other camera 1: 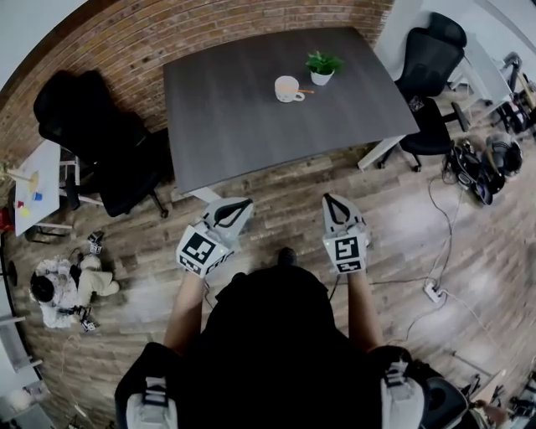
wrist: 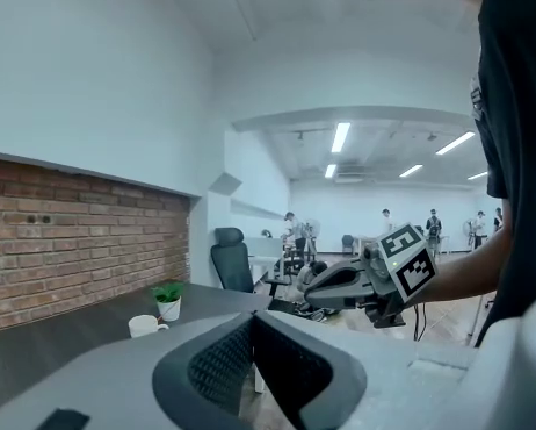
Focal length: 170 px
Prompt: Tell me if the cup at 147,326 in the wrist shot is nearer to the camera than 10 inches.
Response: no

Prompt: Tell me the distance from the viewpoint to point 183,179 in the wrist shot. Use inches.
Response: 46.2 inches

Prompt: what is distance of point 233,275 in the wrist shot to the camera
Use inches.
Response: 55.3 inches

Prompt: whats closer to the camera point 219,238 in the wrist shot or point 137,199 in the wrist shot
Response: point 137,199 in the wrist shot

